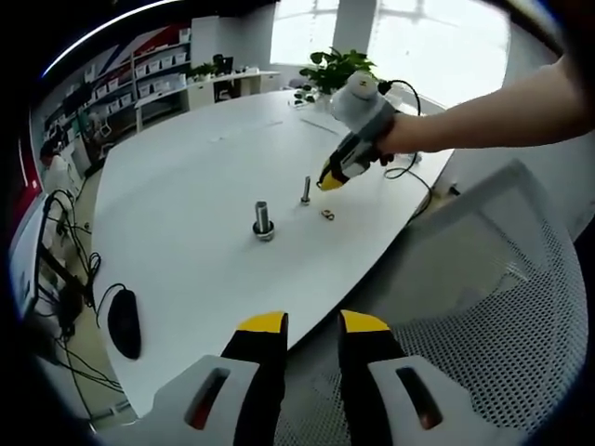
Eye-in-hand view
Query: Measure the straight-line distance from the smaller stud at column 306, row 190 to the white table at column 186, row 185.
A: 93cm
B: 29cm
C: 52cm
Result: B
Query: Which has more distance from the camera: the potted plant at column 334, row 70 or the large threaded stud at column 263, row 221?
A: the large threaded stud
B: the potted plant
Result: B
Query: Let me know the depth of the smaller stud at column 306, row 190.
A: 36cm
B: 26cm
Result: A
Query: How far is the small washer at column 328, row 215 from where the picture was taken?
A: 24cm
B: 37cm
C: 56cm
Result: B
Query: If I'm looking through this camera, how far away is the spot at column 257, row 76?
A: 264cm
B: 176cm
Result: A
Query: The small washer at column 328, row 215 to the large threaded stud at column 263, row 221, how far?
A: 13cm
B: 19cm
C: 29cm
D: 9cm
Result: A
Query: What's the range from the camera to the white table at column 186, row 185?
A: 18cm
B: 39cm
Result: B
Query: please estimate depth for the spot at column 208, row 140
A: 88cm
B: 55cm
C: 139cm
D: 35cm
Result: B
